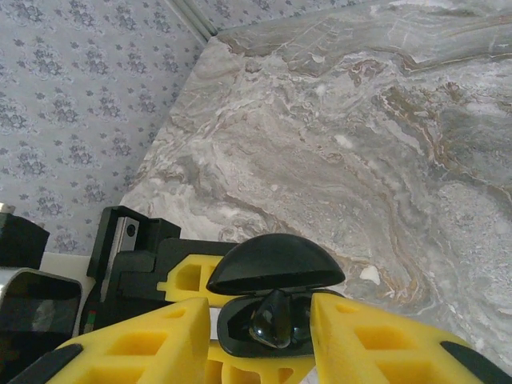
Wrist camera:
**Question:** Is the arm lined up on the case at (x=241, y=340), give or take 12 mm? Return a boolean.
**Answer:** false

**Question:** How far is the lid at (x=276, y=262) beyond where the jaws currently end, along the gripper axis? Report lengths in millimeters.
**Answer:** 11 mm

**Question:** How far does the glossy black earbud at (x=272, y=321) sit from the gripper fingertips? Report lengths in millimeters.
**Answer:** 5 mm

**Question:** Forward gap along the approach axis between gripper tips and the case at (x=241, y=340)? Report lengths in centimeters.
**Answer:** 0.7 cm

